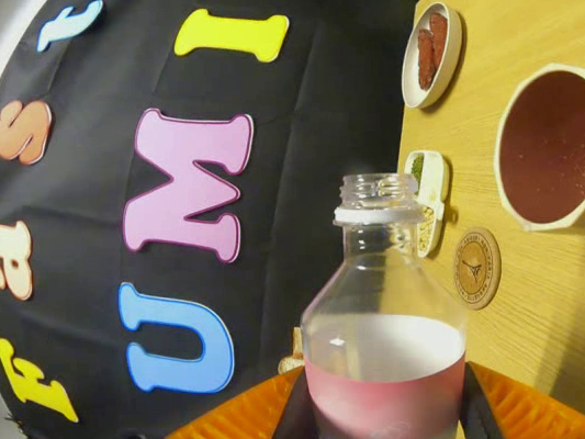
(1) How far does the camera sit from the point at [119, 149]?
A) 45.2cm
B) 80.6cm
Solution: B) 80.6cm
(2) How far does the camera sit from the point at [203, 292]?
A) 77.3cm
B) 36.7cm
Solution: A) 77.3cm
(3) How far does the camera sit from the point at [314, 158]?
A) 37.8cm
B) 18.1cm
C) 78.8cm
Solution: C) 78.8cm
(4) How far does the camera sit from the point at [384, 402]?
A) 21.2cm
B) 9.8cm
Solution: B) 9.8cm
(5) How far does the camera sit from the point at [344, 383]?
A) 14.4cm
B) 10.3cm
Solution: B) 10.3cm
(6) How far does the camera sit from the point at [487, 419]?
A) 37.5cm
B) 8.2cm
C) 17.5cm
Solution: B) 8.2cm
